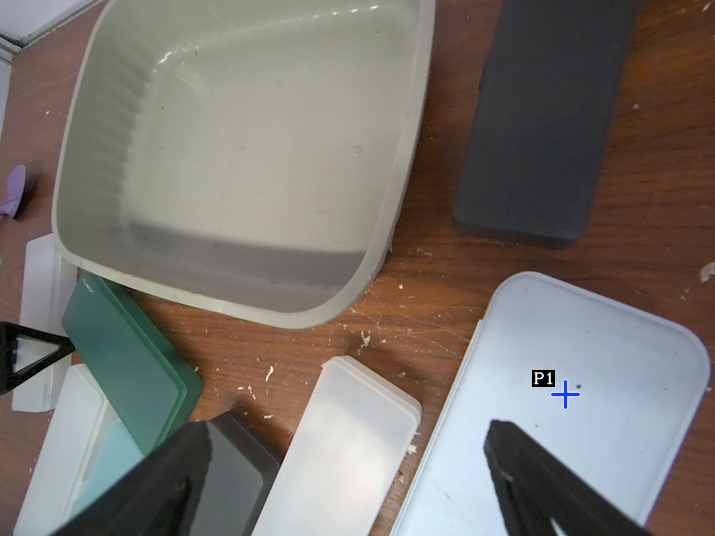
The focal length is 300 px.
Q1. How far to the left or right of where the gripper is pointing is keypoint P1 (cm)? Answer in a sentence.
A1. It comes to 11.3 centimetres right.

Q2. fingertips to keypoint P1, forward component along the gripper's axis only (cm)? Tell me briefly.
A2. Looks like 4.4 centimetres.

